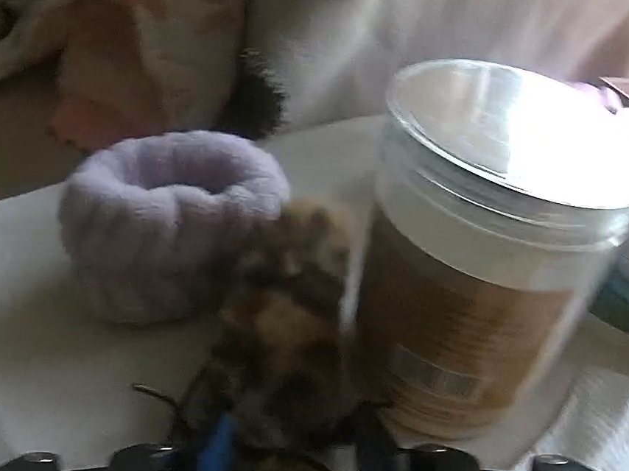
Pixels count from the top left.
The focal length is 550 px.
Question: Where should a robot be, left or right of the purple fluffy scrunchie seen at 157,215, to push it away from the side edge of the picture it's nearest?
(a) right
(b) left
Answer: (b)

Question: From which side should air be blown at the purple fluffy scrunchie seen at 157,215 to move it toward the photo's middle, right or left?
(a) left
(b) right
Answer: (a)

